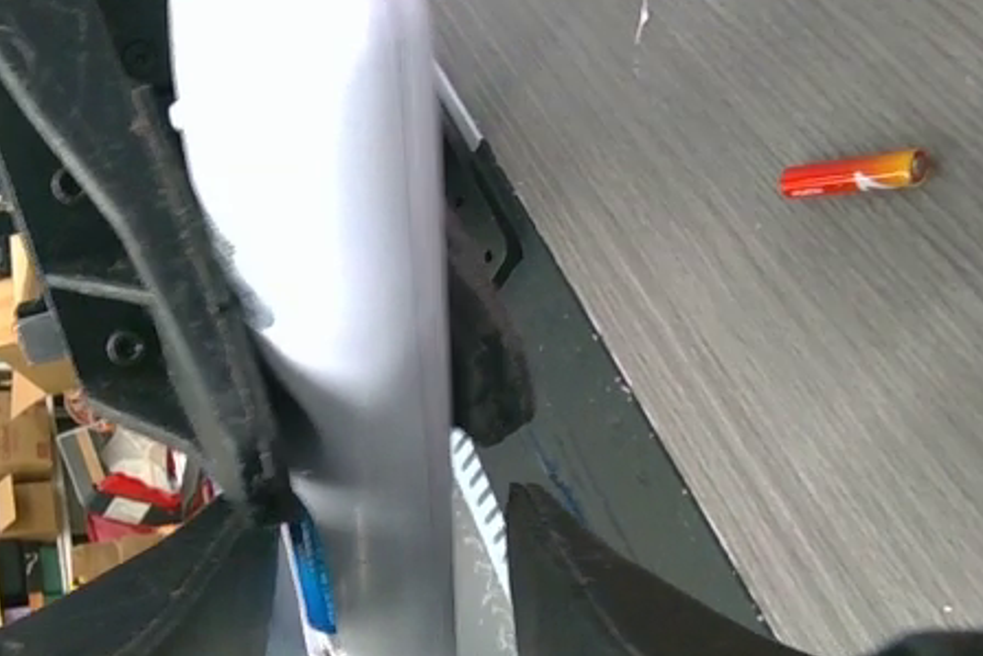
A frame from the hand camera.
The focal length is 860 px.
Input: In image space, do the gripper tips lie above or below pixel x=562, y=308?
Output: In the picture, the gripper tips are below pixel x=562, y=308.
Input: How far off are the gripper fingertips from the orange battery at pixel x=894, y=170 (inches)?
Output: 7.3 inches from the fingertips.
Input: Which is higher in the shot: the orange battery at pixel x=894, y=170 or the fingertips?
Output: In the shot, the orange battery at pixel x=894, y=170 appears higher than the fingertips.
